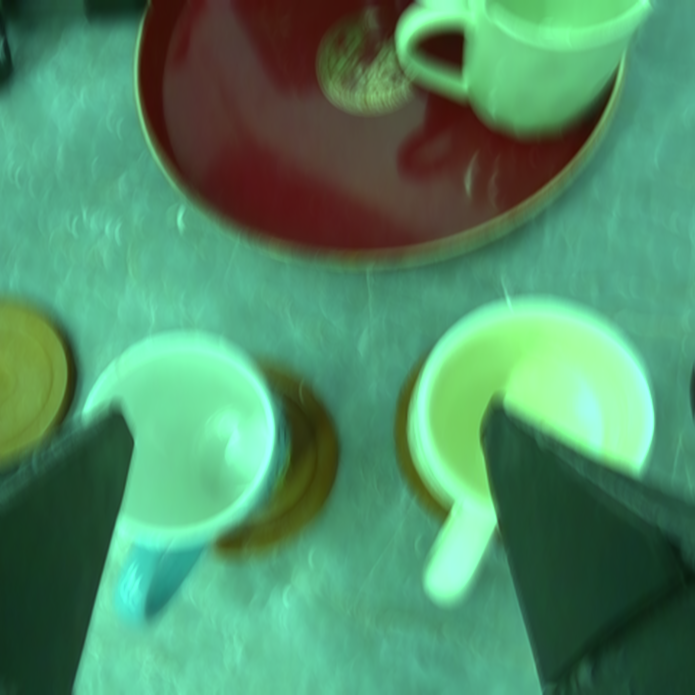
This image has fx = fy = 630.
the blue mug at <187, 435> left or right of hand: Left.
